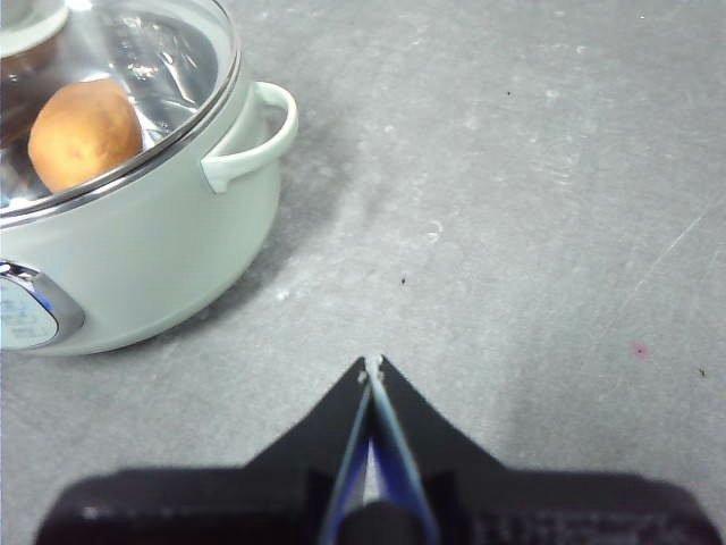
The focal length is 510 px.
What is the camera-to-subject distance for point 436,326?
13.52 inches

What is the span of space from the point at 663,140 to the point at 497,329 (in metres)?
0.245

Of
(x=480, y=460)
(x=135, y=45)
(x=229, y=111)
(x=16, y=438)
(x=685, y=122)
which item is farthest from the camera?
(x=685, y=122)

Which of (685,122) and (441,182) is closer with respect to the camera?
(441,182)

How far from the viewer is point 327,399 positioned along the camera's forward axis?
10.3 centimetres

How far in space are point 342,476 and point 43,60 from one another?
16.13 inches

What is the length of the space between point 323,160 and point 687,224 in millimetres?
290

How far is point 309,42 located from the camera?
21.61 inches

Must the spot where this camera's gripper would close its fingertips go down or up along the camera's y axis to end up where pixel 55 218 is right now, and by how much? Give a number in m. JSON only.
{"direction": "up", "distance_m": 0.050}

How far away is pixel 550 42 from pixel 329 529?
0.565m

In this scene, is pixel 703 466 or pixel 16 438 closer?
pixel 703 466

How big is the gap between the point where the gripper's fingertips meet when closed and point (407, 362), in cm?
19.9

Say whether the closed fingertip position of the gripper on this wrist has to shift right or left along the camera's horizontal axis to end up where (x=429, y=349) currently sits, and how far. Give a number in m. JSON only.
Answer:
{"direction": "right", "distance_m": 0.038}

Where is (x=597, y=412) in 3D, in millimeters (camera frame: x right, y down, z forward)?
(133, 84, 305)

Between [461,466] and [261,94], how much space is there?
27.6 cm

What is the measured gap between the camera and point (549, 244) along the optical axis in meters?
0.379

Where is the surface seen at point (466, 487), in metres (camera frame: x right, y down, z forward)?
(0.010, 0.023, 0.055)

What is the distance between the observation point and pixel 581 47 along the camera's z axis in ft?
1.721

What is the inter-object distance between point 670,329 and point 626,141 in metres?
0.184

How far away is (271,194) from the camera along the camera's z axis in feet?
1.150

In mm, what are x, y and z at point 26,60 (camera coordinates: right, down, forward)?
(-246, -150, 364)

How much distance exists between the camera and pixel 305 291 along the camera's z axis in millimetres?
364

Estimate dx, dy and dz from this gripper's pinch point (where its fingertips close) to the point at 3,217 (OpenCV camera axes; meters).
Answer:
(-0.164, -0.050, 0.095)

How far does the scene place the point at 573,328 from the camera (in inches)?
13.29

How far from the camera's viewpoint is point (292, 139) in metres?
0.284

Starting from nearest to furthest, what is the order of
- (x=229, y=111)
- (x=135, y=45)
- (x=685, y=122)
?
(x=229, y=111) < (x=135, y=45) < (x=685, y=122)

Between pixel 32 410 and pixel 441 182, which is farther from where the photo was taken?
pixel 441 182
